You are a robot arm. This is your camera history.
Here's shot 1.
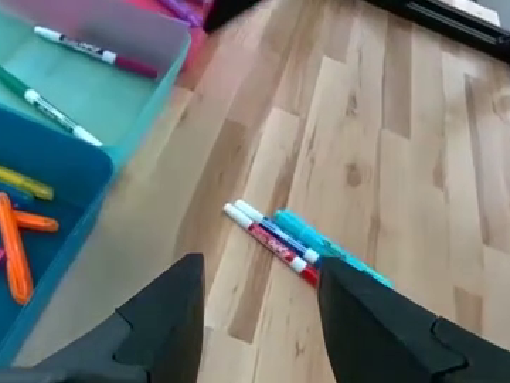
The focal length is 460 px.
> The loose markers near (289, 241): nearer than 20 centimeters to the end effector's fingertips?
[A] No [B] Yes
[A]
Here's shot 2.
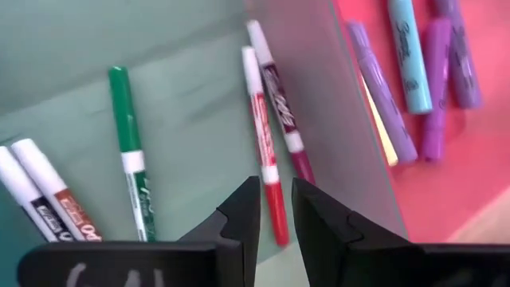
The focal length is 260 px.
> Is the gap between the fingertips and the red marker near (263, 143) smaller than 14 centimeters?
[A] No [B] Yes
[B]
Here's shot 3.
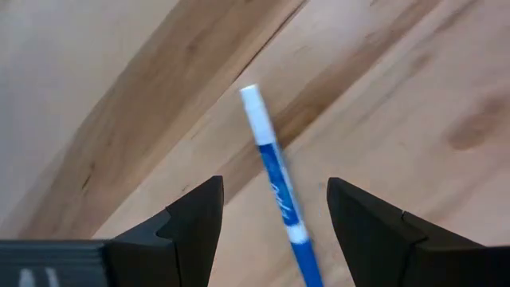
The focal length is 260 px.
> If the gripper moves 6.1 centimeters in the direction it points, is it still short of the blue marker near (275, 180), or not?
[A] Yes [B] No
[B]
